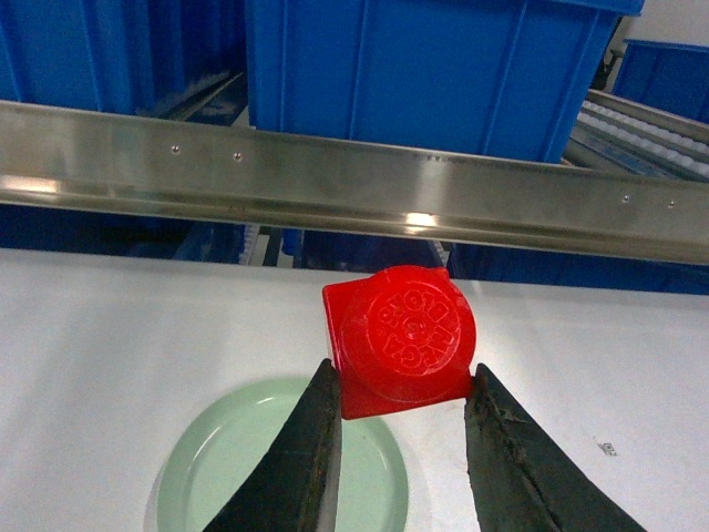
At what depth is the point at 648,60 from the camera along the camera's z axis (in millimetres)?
1240

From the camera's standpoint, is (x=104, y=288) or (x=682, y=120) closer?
(x=104, y=288)

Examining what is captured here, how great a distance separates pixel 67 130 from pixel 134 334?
199mm

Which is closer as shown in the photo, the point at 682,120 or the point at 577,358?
the point at 577,358

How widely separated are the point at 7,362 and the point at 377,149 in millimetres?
392

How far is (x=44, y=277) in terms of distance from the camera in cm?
47.7

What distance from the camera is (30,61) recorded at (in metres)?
0.372

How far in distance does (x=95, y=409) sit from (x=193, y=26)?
1.469 feet

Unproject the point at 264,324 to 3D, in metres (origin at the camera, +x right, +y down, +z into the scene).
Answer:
(-0.106, 0.053, 0.472)

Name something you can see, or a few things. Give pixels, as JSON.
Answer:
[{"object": "steel rail", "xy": [421, 222]}]

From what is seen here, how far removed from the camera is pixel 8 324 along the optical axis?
424 mm

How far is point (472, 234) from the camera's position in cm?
49.6

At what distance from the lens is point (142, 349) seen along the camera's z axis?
0.425 m

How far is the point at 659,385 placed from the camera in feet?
1.616

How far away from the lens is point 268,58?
0.389 metres

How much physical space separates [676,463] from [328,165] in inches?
17.33

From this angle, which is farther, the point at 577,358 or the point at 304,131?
the point at 577,358

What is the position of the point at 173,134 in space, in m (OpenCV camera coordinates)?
(-0.176, -0.130, 0.406)
